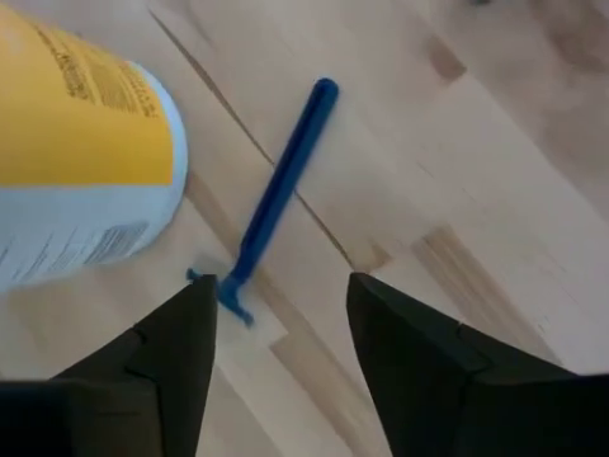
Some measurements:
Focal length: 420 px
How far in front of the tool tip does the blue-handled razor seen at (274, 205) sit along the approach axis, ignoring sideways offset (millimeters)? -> Roughly 89 mm.
